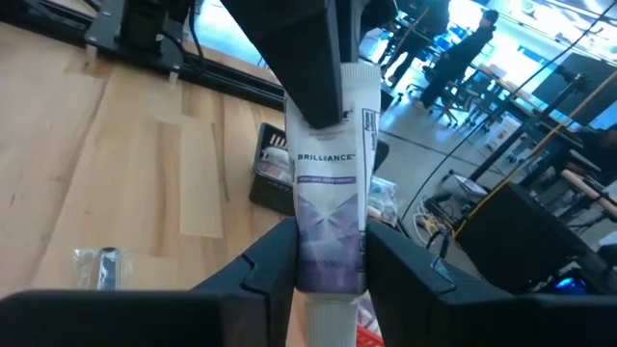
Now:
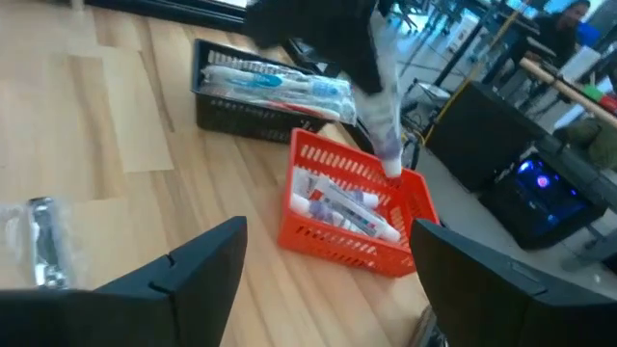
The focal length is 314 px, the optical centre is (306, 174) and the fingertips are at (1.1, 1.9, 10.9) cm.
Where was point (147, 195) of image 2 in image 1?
[196, 260]
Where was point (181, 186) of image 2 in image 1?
[226, 255]
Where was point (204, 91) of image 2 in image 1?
[263, 170]
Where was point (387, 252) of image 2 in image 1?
out of view
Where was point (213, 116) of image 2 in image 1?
[265, 193]
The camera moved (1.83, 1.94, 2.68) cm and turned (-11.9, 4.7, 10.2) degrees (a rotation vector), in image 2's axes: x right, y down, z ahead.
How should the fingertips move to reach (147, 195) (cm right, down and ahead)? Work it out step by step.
Match in image 1: (196, 260)
Lens distortion: small
With the camera's turn undone = (196, 260) rotated by (11.9, -4.7, -10.2) degrees = (183, 215)
Parallax in x = 183 - 147 = 36 px
Pixels from centre = 183 - 306 = -123 px
Depth = (focal length * move right - pixels from centre * move ahead) / parallax = (314 * 1.83 - (-123) * 2.68) / 36 = (574.62 - (-329.64)) / 36 = 904.26 / 36 = 25.1 cm
Right of the camera = (x - centre x) * depth / focal length = (147 - 306) * 25.1 / 314 = -12.7 cm
Down from the camera = (y - centre y) * depth / focal length = (195 - 174) * 25.1 / 314 = 1.7 cm
Offset = (right, down, depth) - fingertips = (-12.7, 1.7, 25.1) - (1.1, 1.9, 10.9) = (-13.8, -0.2, 14.2) cm
Between the fingers? no
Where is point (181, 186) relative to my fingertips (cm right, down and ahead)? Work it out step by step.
Match in image 1: (226, 255)
Lens distortion: small
With the camera's turn undone = (226, 255) rotated by (11.9, -4.7, -10.2) degrees = (211, 204)
Parallax in x = 211 - 181 = 30 px
Pixels from centre = 211 - 306 = -95 px
Depth = (focal length * move right - pixels from centre * move ahead) / parallax = (314 * 1.83 - (-95) * 2.68) / 30 = (574.62 - (-254.6)) / 30 = 829.22 / 30 = 27.6 cm
Right of the camera = (x - centre x) * depth / focal length = (181 - 306) * 27.6 / 314 = -11.0 cm
Down from the camera = (y - centre y) * depth / focal length = (186 - 174) * 27.6 / 314 = 1.1 cm
Offset = (right, down, depth) - fingertips = (-11.0, 1.1, 27.6) - (1.1, 1.9, 10.9) = (-12.1, -0.8, 16.7) cm
Between the fingers? no
